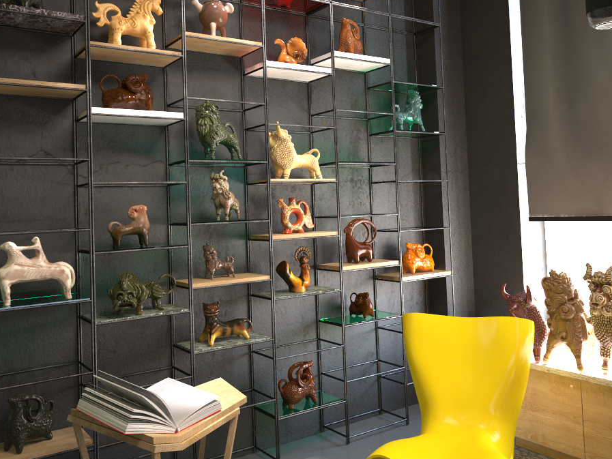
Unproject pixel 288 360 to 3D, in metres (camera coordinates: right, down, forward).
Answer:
(-0.11, 0.82, 3.86)

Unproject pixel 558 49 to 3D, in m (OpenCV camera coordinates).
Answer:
(1.66, -1.18, 3.89)

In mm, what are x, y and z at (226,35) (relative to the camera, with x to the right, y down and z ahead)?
(-481, -1180, 3587)

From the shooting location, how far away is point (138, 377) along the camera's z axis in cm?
332

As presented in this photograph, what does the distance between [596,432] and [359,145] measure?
2.21 meters

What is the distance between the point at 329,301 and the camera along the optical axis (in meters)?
4.04

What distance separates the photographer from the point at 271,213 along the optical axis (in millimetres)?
3462

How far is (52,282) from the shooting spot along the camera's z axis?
10.0 ft

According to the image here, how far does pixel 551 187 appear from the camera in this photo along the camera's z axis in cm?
398

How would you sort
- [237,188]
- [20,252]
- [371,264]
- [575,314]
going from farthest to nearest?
[371,264]
[237,188]
[575,314]
[20,252]

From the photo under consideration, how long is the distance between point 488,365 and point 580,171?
1.60 metres

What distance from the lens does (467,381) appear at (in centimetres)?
299

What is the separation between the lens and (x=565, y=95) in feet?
12.7

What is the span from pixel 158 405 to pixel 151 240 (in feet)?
3.57

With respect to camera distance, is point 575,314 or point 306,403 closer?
point 575,314

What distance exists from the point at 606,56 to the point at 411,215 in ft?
5.46

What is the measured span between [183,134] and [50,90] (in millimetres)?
789

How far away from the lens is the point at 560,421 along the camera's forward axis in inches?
133

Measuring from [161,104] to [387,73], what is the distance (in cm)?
176

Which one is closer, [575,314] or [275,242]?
[575,314]

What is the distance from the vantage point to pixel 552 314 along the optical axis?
333 centimetres

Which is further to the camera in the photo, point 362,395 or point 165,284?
point 362,395

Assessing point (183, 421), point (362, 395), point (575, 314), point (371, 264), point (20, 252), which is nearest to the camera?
point (183, 421)
